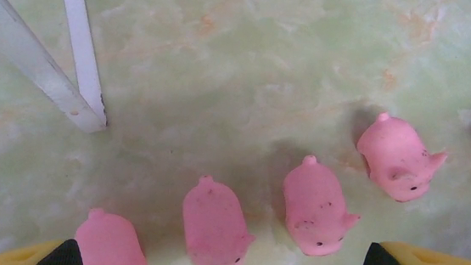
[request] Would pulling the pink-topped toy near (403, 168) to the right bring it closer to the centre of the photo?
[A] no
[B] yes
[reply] A
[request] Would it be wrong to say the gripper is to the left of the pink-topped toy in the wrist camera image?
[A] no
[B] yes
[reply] A
